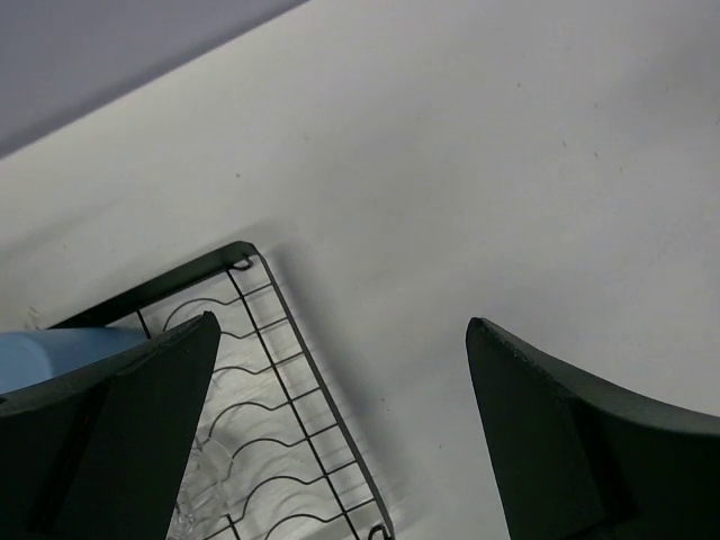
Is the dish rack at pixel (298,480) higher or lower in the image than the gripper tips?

lower

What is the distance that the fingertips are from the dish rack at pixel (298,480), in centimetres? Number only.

29.6

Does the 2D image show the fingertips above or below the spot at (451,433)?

above

